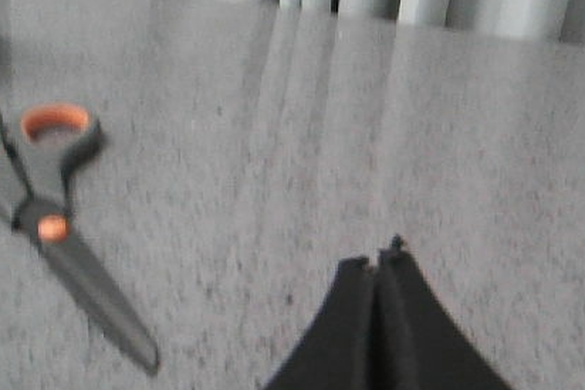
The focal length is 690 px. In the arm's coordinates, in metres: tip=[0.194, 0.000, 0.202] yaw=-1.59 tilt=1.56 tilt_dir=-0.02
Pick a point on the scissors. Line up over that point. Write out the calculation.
Scissors: pixel (22, 172)
Where the gripper would land: below the image
Error right in the image ≈ -0.148 m
Error up in the image ≈ 0.182 m
Image right, in the arm's axes = (cos(yaw), sin(yaw)) = (cos(-1.59), sin(-1.59)) = (-0.019, -1.000)
Image up, in the arm's axes = (-sin(yaw), cos(yaw)) = (1.000, -0.019)
Move = error right × image right + error up × image up = -0.148 × (-0.019, -1.000) + 0.182 × (1.000, -0.019) = (0.185, 0.145) m
Goal = tip + move = (0.194, 0.000) + (0.185, 0.145) = (0.379, 0.145) m
Length of the move = √(0.185² + 0.145²) = 0.235 m
Lined up to begin with (within 0.02 m)? 0.235 ≥ 0.02, so no
